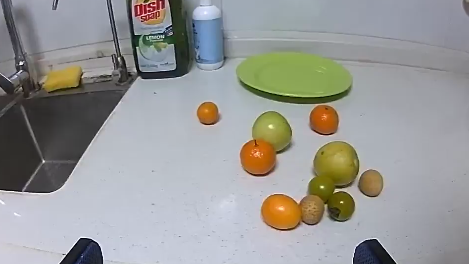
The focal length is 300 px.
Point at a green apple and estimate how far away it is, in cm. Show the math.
Location: (271, 131)
Opposite edges: (255, 119), (291, 141)
Size in pixels = sqrt((291 - 255)^2 + (141 - 119)^2) = 42 px
Real size: about 5.2 cm
Distance from the camera = focal length * real size / size in pixels = 300 * 5.2 / 42 = 37.1 cm
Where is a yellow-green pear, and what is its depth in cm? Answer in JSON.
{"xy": [336, 163], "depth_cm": 30.6}
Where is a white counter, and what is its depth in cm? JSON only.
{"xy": [158, 195], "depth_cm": 33.2}
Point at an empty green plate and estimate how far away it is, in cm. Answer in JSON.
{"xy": [294, 76], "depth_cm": 57.5}
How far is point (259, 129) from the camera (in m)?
0.365
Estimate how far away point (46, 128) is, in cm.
68.2
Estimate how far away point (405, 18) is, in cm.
60.2
